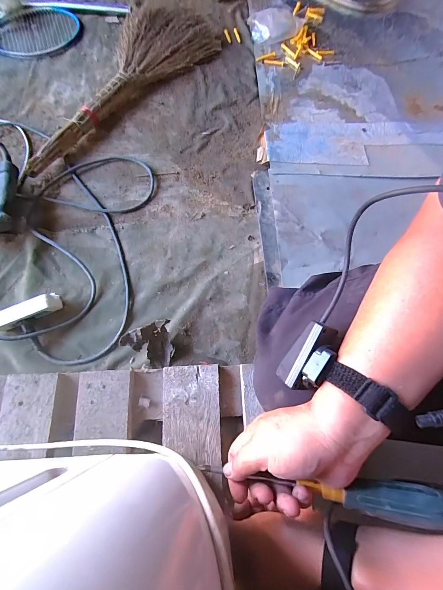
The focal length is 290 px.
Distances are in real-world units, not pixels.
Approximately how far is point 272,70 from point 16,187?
76.9 centimetres

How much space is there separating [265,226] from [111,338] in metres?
0.422

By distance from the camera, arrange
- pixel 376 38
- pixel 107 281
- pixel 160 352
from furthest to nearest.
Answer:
pixel 376 38 → pixel 107 281 → pixel 160 352

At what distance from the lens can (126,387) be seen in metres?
0.431

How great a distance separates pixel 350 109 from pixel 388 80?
0.169 metres

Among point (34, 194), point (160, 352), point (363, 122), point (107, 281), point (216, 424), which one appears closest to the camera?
point (216, 424)

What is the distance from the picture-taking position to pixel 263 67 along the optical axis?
32.80 inches

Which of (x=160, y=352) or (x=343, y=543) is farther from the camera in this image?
(x=160, y=352)

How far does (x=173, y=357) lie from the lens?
1.888ft

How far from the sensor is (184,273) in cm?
65.0

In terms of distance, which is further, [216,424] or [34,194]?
[34,194]

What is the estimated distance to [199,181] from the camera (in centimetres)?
73.0

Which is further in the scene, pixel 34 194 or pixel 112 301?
pixel 34 194

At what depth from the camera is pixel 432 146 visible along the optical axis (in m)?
0.748

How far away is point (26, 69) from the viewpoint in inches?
33.44

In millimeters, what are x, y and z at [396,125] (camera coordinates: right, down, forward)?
(469, -453, 767)

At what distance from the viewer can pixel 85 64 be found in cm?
84.1

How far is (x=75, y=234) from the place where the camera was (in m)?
0.667

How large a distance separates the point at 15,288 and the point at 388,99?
108.0cm

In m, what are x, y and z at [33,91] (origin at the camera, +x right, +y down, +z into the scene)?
(-0.546, -0.590, 0.820)

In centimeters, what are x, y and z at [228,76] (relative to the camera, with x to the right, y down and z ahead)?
(2.0, -65.0, 84.5)

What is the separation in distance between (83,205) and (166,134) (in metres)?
0.301

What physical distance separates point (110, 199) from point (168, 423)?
54.7cm
